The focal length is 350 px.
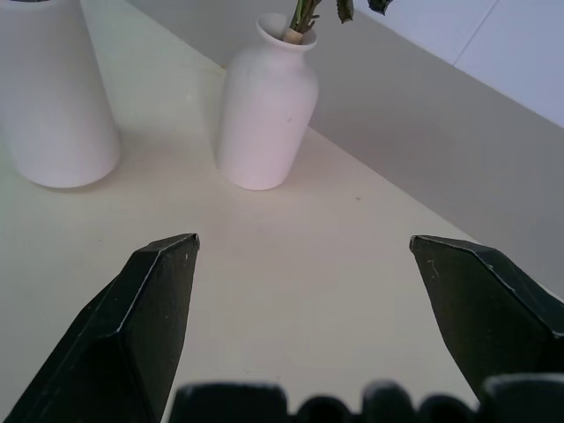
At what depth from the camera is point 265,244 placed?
0.315m

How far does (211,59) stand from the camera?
47.2 cm

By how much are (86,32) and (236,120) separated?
0.392ft

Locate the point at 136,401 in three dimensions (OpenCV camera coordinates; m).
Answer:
(-0.026, 0.035, 0.063)

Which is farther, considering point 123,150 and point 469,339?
point 123,150

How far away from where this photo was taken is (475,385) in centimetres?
7.3

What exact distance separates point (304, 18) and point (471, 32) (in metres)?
0.463

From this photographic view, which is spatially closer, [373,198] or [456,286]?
[456,286]

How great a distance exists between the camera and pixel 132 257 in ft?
0.242

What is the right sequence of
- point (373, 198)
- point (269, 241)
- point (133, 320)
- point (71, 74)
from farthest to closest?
point (373, 198), point (269, 241), point (71, 74), point (133, 320)

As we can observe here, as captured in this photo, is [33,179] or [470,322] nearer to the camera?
[470,322]

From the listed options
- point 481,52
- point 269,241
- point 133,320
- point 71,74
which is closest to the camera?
point 133,320

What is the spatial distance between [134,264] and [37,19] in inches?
8.21

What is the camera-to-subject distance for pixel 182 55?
460mm

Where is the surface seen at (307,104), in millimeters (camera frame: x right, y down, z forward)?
(26, -91, 297)

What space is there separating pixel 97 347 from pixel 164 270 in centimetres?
2.1

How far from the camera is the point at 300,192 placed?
36.8 centimetres

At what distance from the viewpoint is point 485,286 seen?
0.230 ft

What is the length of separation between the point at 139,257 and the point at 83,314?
1.6 centimetres

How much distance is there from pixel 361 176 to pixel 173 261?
0.362 m

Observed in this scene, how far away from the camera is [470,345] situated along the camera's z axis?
0.074 metres

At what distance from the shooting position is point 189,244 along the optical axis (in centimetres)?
9.8

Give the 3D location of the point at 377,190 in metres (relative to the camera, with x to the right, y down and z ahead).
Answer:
(0.118, -0.024, 0.409)
